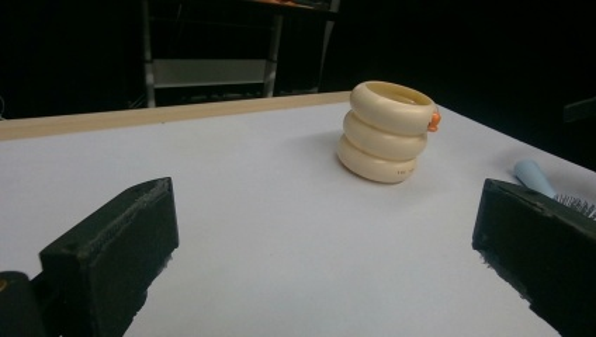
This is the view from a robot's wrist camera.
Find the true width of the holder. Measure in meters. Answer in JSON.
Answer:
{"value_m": 0.096}
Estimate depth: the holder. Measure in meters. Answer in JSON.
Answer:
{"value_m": 0.333}
